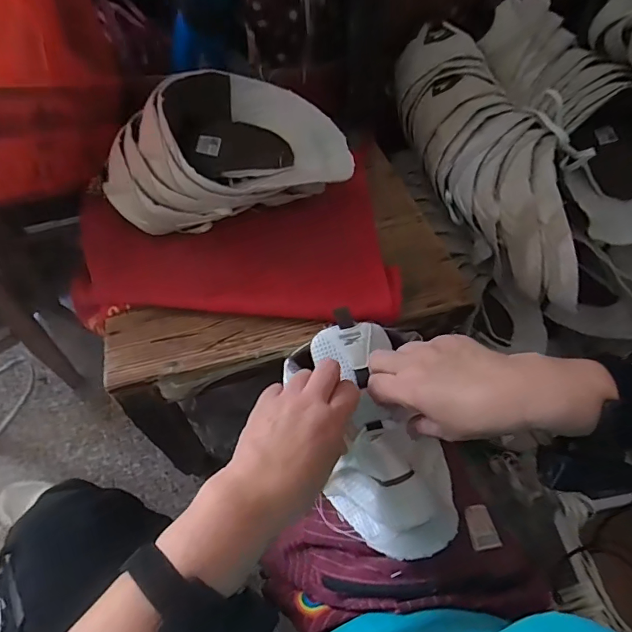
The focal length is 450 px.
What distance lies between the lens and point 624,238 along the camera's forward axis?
0.63 meters

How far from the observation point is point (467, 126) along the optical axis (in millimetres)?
581

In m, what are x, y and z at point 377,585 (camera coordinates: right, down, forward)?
(0.056, 0.249, 0.412)

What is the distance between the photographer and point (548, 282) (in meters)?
0.55

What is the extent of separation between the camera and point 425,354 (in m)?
0.37

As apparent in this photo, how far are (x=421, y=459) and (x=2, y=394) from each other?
0.91 m

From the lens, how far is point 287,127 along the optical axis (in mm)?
526

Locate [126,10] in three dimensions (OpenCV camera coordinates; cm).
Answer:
(-26.4, -42.6, 62.2)

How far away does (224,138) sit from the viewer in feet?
1.76

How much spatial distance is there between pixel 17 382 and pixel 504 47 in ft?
3.55

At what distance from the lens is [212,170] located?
532 mm

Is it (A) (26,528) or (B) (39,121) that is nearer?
(A) (26,528)

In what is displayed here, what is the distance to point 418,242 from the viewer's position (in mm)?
584

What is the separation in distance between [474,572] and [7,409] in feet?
3.03

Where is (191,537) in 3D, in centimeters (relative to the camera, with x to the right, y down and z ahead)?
(-7.9, 14.1, 28.4)

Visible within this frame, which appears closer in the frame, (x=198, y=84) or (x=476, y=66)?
(x=198, y=84)

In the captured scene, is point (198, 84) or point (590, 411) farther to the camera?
point (198, 84)

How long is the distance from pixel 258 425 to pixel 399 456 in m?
0.14

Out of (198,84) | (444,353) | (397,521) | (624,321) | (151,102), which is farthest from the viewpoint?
(624,321)

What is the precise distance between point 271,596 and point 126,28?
746 millimetres

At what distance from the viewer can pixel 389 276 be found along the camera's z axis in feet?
1.71

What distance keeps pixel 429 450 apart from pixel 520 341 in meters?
0.42

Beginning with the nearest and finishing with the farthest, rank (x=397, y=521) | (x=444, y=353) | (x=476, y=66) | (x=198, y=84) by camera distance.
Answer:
1. (x=444, y=353)
2. (x=397, y=521)
3. (x=198, y=84)
4. (x=476, y=66)
